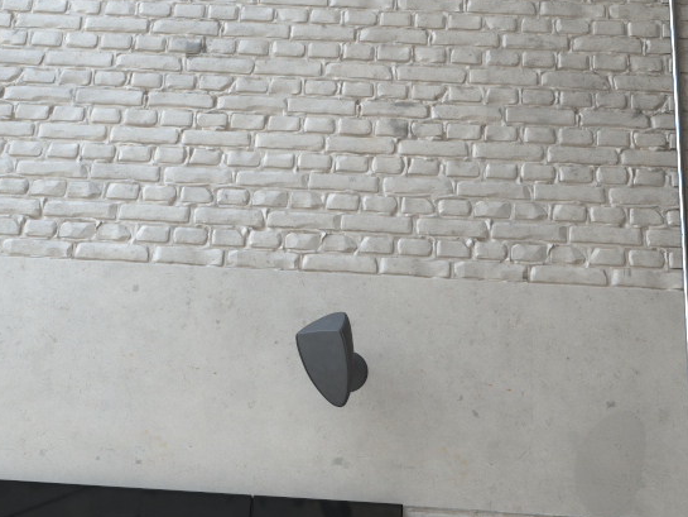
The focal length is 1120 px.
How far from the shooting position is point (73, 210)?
13.3ft

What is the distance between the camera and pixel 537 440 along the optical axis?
3.75m

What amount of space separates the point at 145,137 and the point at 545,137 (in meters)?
1.48

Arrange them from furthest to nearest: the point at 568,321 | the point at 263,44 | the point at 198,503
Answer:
the point at 263,44
the point at 568,321
the point at 198,503

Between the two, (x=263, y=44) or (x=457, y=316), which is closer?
(x=457, y=316)

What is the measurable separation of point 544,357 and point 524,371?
0.09 meters

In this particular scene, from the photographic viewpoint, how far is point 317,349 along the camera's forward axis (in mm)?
3587

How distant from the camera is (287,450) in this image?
3766mm

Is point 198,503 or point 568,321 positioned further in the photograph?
point 568,321

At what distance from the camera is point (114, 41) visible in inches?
168

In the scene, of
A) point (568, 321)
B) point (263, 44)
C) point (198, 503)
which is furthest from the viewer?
point (263, 44)

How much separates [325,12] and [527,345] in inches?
59.1

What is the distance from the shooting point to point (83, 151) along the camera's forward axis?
4132mm

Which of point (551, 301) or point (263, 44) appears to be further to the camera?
point (263, 44)

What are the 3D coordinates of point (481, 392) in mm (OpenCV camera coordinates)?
(465, 450, 3808)

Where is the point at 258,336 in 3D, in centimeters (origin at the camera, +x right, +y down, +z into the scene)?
(-30, 27, 389)

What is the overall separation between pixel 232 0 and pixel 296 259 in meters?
1.10

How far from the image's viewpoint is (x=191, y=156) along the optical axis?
4120 mm

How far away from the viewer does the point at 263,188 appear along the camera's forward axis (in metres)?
4.08

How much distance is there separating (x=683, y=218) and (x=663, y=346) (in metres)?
0.47

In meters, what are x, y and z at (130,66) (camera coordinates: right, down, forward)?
(-0.82, -0.73, 4.24)

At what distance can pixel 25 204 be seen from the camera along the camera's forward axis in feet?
13.4

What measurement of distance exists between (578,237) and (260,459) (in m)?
1.35
